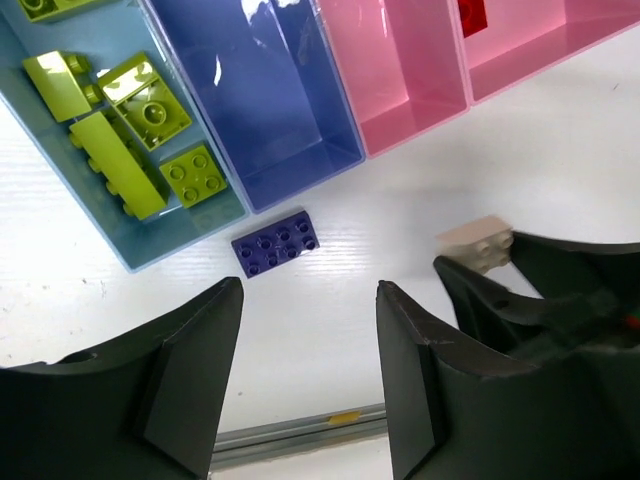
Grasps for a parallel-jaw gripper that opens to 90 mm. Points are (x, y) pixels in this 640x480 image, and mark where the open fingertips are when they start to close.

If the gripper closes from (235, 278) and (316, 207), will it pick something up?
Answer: Yes

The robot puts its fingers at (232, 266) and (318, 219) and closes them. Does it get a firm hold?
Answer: Yes

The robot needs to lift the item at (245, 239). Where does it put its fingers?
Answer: [[263, 212], [286, 270]]

